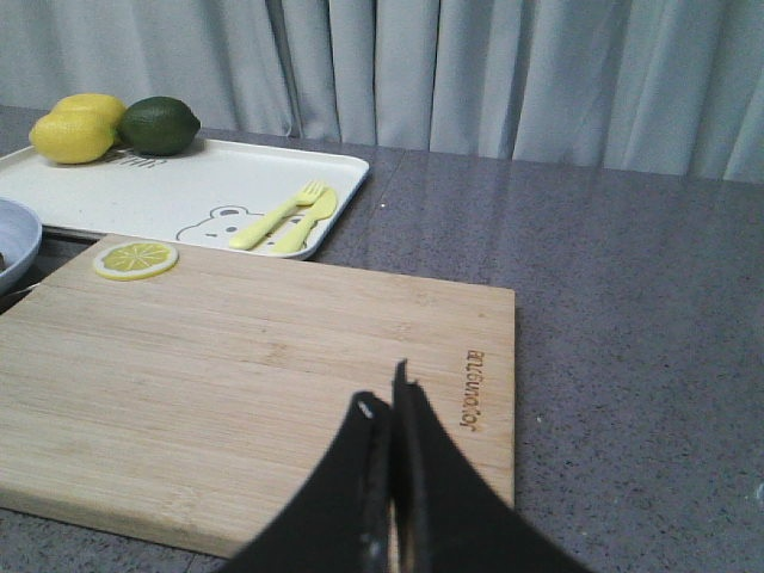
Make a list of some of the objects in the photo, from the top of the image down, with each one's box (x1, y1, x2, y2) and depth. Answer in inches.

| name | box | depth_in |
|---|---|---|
| yellow lemon | [51, 93, 127, 128] | 26.8 |
| yellow lemon | [29, 111, 115, 164] | 24.8 |
| white tray | [0, 138, 369, 259] | 23.7 |
| yellow plastic fork | [228, 180, 326, 251] | 19.8 |
| yellow plastic spoon | [271, 187, 338, 253] | 22.8 |
| wooden cutting board | [0, 235, 515, 556] | 12.3 |
| lemon slice | [93, 241, 179, 281] | 17.3 |

